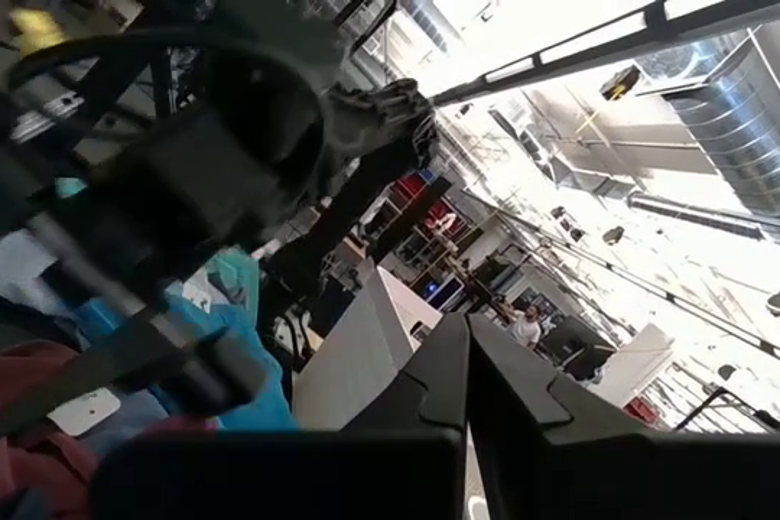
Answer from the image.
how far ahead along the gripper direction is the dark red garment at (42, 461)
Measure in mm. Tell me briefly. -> 100 millimetres or so.
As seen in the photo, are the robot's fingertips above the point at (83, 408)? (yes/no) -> Yes.
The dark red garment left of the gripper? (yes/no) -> Yes.
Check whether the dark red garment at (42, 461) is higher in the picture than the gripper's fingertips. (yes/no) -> No.
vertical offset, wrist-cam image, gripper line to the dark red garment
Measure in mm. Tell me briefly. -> You need 136 millimetres down.
